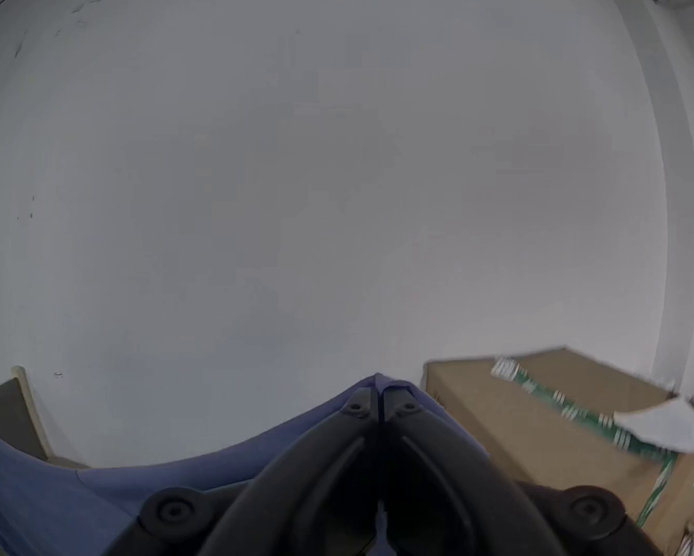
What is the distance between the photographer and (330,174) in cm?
73.5

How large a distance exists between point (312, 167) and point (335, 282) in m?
0.304

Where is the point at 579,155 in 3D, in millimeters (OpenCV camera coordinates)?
(863, -461, 815)

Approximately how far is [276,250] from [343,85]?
489mm

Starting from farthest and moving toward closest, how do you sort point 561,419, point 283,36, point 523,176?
1. point 523,176
2. point 283,36
3. point 561,419

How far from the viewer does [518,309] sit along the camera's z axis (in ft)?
2.751

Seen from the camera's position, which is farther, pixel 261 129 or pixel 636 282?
pixel 636 282

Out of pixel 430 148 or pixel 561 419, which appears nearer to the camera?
pixel 561 419

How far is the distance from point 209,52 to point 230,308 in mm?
748

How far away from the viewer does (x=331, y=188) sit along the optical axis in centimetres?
73.9

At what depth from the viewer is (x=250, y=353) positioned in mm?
758

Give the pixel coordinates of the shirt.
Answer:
[42, 492]

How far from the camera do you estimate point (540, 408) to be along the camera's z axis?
513 mm

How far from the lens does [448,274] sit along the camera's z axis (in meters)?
0.798

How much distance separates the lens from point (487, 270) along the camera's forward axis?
0.812m

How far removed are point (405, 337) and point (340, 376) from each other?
0.210 meters

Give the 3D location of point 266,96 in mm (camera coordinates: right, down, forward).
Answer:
(-230, -488, 692)

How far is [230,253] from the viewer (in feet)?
2.385
